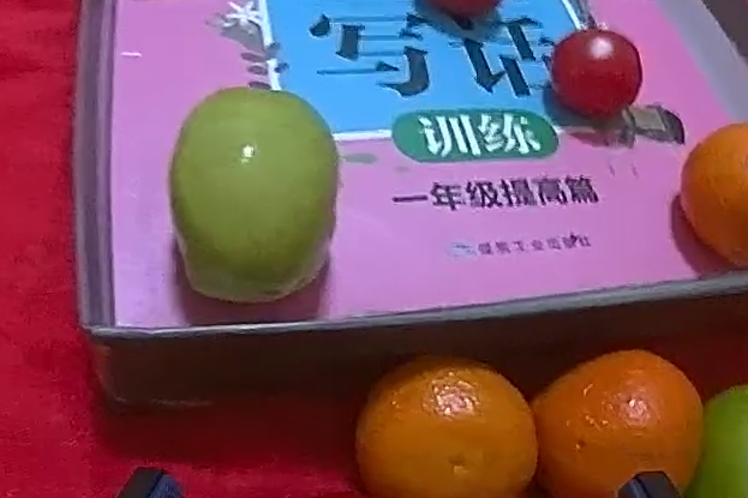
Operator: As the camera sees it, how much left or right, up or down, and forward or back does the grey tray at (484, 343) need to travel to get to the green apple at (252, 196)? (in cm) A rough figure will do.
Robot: left: 5 centimetres, up: 3 centimetres, back: 1 centimetre
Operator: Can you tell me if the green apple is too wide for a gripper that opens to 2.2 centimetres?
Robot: yes
